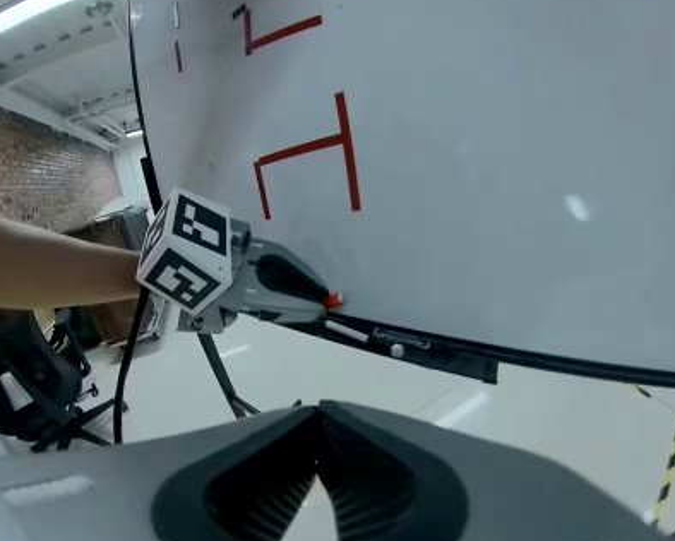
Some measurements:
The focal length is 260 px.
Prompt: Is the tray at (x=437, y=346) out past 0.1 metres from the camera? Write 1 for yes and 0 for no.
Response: 1

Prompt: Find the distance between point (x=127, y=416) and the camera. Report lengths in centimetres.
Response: 135.8 centimetres

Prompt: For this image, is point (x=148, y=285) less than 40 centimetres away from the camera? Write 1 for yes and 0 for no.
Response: 1

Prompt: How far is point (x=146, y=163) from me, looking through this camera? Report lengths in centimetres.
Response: 49.7 centimetres

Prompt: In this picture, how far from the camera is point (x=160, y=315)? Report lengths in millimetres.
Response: 2170 millimetres

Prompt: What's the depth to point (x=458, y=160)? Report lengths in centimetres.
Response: 20.7 centimetres

